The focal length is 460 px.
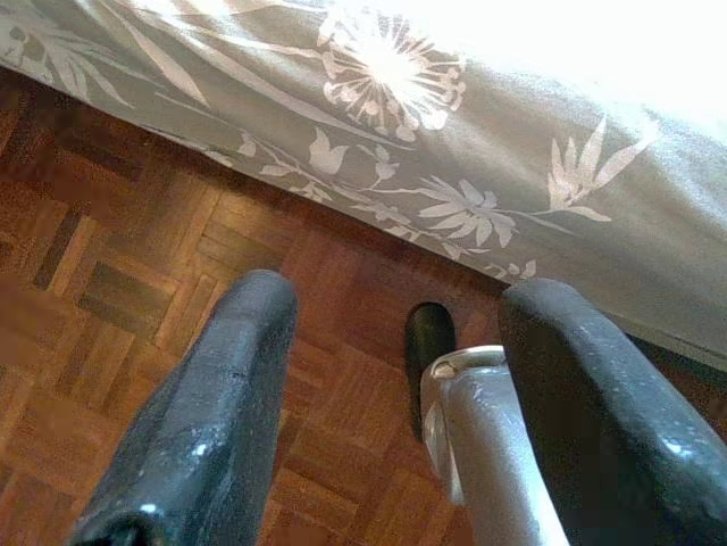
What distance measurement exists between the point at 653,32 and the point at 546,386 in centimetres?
24.1

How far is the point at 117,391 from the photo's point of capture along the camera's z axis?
716 mm

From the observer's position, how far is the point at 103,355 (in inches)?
28.19

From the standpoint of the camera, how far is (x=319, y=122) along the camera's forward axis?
301 mm

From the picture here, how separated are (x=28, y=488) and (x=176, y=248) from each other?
459 mm

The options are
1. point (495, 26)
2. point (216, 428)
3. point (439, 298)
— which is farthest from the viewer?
point (439, 298)

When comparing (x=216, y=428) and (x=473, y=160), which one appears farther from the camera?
(x=473, y=160)

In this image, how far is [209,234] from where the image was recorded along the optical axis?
0.698 meters

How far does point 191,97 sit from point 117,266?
480 mm

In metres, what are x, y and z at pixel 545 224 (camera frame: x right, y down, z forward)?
(0.123, -0.032, 0.303)

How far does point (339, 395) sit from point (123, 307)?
0.364 meters

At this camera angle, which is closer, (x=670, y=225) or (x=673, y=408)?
(x=673, y=408)

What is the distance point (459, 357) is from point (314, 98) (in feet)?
0.776

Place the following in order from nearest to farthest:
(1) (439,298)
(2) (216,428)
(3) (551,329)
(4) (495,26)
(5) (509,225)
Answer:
(2) (216,428) < (3) (551,329) < (4) (495,26) < (5) (509,225) < (1) (439,298)

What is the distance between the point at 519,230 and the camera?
330 mm

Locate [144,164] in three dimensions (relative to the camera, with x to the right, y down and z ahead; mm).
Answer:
(-338, -167, 704)

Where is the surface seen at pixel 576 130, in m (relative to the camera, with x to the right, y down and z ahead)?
(0.117, -0.078, 0.247)

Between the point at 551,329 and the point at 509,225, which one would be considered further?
the point at 509,225

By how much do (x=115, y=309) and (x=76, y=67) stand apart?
1.358 feet

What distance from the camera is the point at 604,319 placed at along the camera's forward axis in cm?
7.7

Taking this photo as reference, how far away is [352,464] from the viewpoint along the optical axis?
0.694 m

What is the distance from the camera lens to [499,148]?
0.266 metres

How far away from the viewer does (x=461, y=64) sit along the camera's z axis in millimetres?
249
